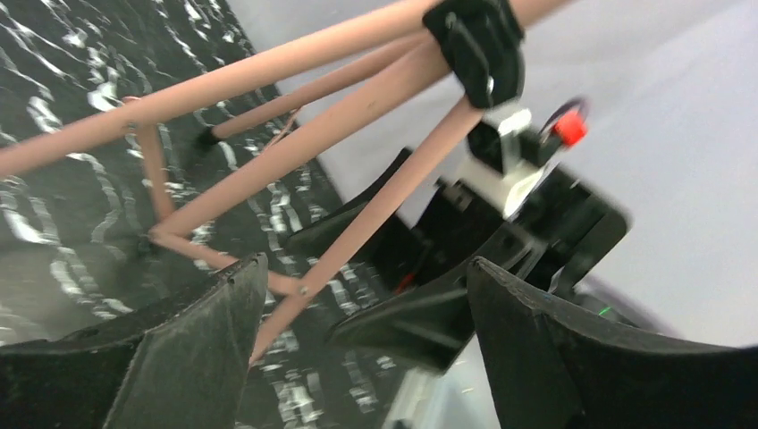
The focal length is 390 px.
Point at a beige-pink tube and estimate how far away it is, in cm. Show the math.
Pixel: (391, 22)
Edge pixels: (213, 72), (223, 99)
Apparent span = √((223 − 213)² + (99 − 72)²) = 29 px
True span ≈ 1.2 cm
Depth = focal length × true span / apparent span = 390 × 1.2 / 29 = 16.1 cm
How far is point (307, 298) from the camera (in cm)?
23.4
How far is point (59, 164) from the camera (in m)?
0.286
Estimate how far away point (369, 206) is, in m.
0.205
